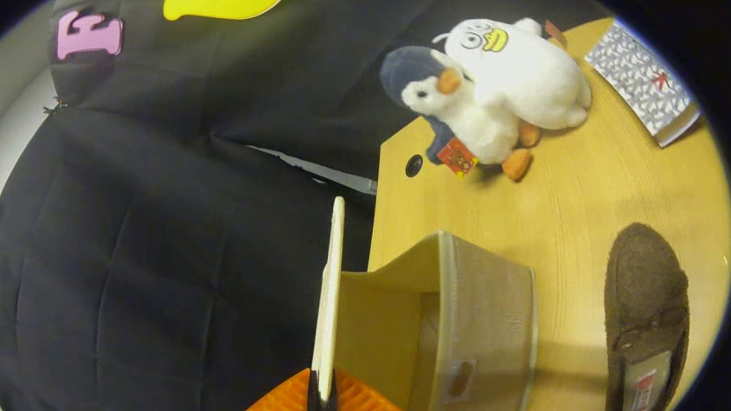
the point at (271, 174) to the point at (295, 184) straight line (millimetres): 97
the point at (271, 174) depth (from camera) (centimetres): 96.8
